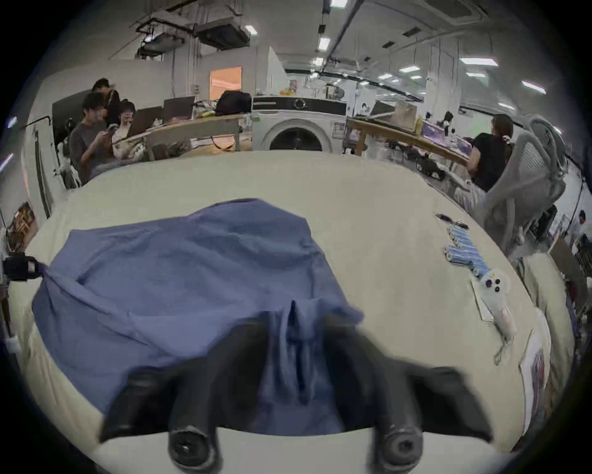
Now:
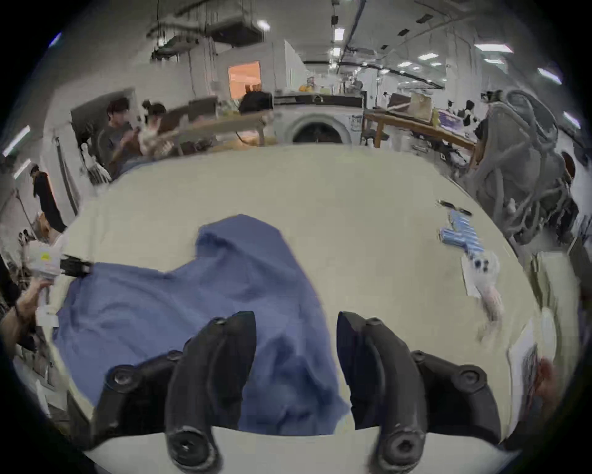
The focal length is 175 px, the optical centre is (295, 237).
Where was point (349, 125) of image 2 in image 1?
[330, 132]
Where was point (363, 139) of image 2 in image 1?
[343, 149]
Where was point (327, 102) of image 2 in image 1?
[309, 107]
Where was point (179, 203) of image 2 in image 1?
[138, 213]
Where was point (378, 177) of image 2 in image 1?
[368, 187]
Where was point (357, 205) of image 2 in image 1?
[352, 219]
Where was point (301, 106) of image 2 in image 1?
[281, 111]
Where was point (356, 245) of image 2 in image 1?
[360, 271]
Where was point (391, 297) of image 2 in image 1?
[409, 336]
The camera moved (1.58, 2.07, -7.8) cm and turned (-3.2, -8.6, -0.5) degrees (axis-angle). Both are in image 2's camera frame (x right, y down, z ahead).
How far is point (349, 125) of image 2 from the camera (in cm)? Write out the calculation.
Same point in image 1: (330, 132)
Lens distortion: too large to triangulate
Depth ≈ 95.3 cm
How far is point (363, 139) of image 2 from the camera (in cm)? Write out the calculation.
Same point in image 1: (343, 149)
Lens distortion: too large to triangulate
Depth ≈ 101.7 cm
